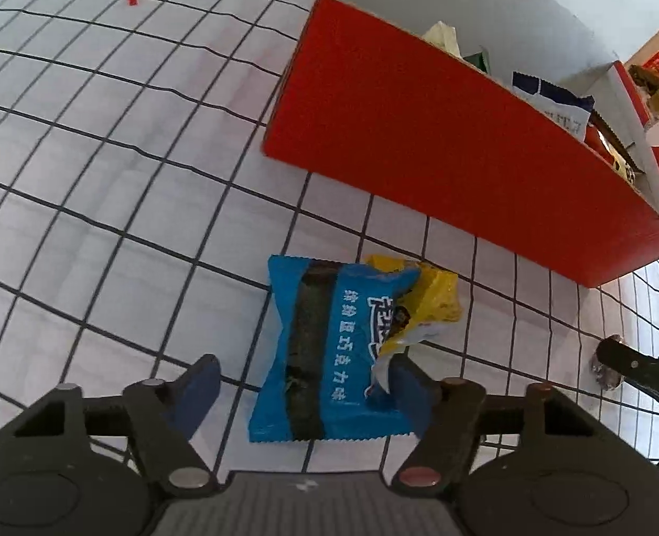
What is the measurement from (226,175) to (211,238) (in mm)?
38

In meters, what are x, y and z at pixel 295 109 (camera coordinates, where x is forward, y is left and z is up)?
(0.171, 0.015, 0.073)

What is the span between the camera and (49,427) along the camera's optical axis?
69 mm

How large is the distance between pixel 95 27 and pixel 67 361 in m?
0.228

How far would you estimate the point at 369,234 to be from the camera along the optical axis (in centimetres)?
21.5

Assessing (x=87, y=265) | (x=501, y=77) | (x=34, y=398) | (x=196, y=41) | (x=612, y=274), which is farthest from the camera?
(x=501, y=77)

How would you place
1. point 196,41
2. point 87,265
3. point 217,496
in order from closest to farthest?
point 217,496 → point 87,265 → point 196,41

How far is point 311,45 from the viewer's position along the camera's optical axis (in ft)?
0.443

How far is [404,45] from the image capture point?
12.6cm

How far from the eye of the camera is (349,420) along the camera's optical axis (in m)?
0.140

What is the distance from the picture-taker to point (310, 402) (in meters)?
0.142

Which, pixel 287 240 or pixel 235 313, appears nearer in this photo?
pixel 235 313

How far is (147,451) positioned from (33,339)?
121 mm

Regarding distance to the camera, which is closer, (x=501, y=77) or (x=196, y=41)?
(x=196, y=41)

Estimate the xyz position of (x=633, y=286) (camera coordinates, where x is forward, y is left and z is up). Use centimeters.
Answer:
(31.2, -31.2, -1.8)

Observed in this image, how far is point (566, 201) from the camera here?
0.598 feet

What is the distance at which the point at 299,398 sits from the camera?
0.467 ft

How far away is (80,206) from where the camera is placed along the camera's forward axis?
0.537ft

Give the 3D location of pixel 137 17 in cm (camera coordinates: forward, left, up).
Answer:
(21.7, 13.7, 18.3)

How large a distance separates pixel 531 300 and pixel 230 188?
20.7 centimetres

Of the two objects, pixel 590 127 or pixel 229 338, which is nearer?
pixel 229 338

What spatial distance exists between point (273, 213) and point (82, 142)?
11.5cm

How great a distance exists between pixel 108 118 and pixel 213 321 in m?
0.131
